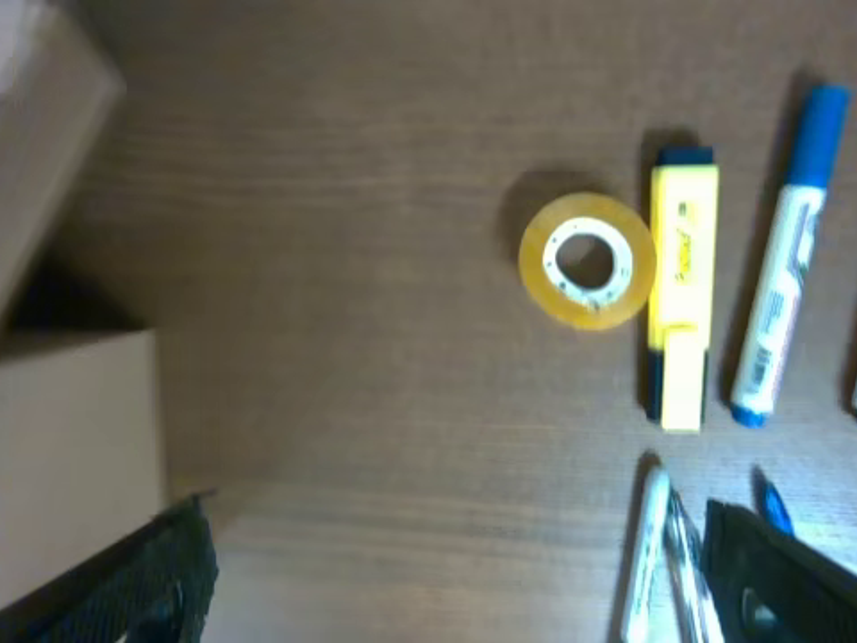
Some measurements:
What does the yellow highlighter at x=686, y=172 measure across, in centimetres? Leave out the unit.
2.3
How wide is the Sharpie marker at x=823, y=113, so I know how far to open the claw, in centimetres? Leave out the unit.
1.7
